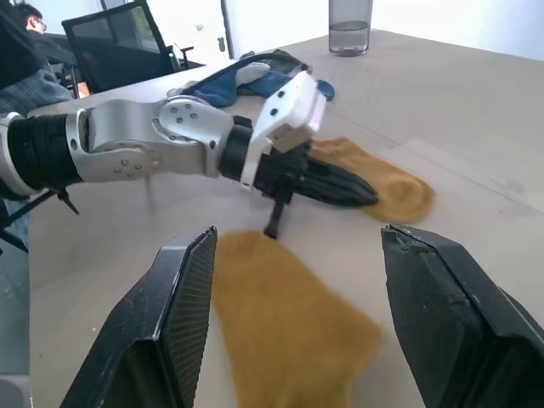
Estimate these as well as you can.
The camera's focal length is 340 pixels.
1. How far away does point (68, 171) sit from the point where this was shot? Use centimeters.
26.9 centimeters
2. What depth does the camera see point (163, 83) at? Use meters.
0.690 meters
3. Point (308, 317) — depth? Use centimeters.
21.2 centimeters
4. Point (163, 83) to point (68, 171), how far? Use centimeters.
48.0 centimeters
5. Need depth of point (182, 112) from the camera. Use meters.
0.279 meters
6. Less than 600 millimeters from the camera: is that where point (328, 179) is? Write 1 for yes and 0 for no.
1
